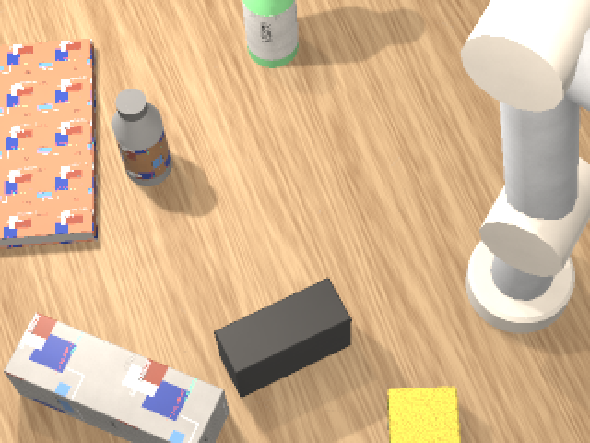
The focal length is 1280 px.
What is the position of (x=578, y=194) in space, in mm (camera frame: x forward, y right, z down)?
(1110, 244, -23)

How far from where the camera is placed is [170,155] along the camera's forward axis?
1351mm

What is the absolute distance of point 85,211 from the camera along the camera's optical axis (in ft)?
4.324

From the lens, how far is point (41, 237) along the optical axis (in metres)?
1.316

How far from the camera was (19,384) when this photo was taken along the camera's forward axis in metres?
1.218

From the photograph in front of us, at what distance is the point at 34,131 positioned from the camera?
136.1 cm

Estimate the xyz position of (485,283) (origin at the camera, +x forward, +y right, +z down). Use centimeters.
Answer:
(125.6, 18.7, 6.0)

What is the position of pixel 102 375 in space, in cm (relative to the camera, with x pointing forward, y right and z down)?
(119.0, -17.9, 14.3)

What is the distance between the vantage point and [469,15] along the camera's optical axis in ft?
4.711

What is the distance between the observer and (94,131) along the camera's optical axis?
1.377 m

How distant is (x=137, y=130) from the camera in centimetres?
126.4

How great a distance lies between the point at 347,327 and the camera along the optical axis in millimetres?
1220
